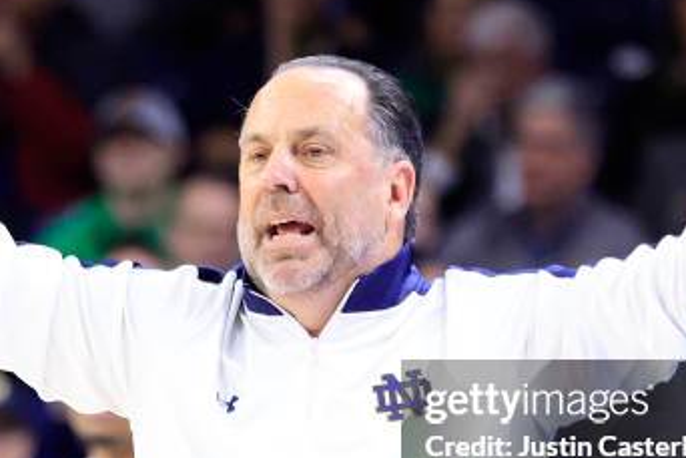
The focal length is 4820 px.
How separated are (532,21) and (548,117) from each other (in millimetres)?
1248

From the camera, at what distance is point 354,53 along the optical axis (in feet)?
48.8

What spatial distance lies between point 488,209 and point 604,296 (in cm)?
670

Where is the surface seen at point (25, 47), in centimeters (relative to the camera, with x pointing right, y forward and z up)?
(-105, 1593, 60)

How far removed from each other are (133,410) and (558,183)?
6.13 metres

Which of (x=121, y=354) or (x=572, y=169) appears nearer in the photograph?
(x=121, y=354)

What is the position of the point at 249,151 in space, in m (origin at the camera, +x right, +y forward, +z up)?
(-0.14, 7.00, 0.11)

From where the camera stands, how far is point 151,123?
46.5 ft

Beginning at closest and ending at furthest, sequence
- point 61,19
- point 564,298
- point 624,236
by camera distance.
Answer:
1. point 564,298
2. point 624,236
3. point 61,19

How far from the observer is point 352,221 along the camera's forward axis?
22.8ft

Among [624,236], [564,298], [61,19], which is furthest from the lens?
[61,19]

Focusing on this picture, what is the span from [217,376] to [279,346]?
10cm

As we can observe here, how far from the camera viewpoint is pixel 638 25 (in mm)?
15128

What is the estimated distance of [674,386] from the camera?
830 cm

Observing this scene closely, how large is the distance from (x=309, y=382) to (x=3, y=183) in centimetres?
831

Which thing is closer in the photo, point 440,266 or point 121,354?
point 121,354

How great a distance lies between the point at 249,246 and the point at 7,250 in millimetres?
379

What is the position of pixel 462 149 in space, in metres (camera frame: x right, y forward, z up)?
(0.35, 14.25, 0.23)

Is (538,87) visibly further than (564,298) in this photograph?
Yes

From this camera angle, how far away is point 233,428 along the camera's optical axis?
6890 millimetres

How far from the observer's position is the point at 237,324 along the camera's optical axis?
281 inches

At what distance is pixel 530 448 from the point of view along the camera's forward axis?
22.8ft

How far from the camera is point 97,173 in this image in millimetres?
14496
